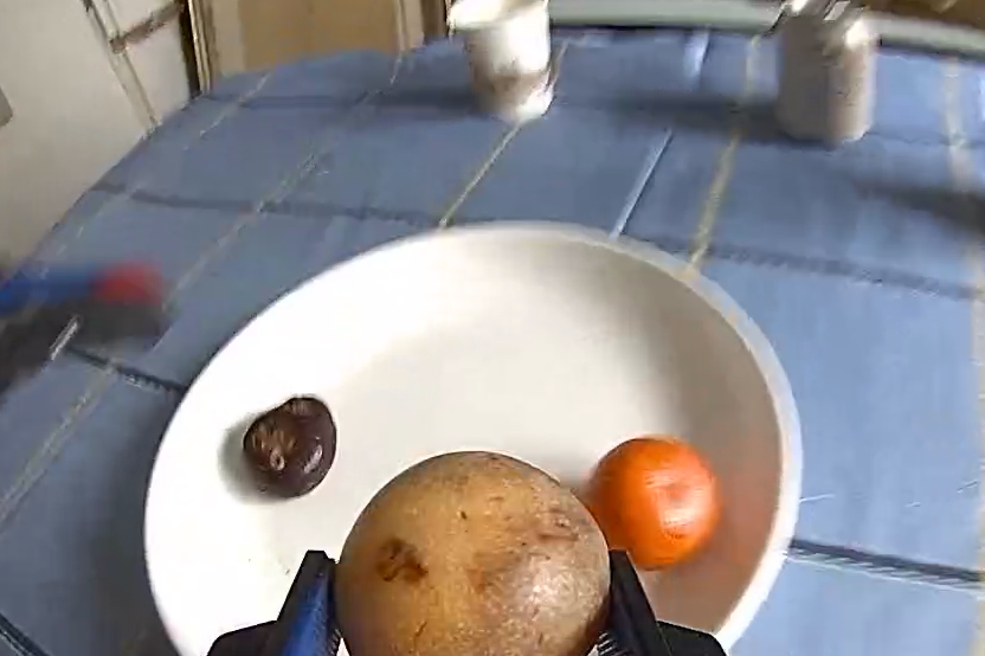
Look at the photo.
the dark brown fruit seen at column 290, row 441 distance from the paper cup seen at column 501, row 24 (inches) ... 13.1
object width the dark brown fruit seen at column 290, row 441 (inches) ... 1.6
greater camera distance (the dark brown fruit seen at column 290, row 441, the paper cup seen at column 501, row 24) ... paper cup
